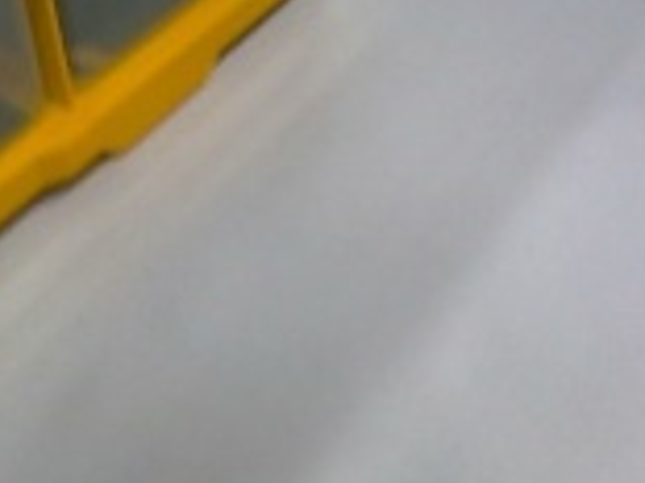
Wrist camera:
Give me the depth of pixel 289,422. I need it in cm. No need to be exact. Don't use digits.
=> Twenty-five centimetres.
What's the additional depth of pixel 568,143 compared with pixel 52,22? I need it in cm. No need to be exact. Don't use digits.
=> Six centimetres.
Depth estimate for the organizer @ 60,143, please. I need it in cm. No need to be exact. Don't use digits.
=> Twenty-eight centimetres.
